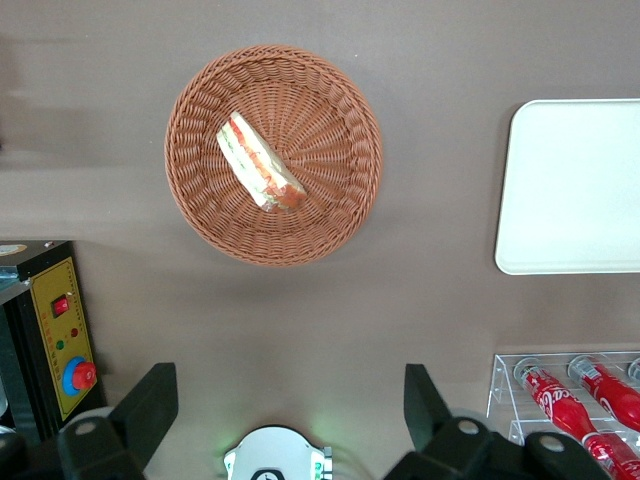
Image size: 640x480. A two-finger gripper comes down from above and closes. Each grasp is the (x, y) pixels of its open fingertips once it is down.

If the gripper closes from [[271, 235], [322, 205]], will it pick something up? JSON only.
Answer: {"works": false, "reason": "misses"}

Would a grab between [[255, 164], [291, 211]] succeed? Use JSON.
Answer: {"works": false, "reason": "slips"}

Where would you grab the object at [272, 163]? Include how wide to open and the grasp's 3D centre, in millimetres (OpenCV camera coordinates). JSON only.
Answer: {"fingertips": [[243, 197], [283, 156]], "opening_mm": 72, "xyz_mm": [-75, -85, 486]}

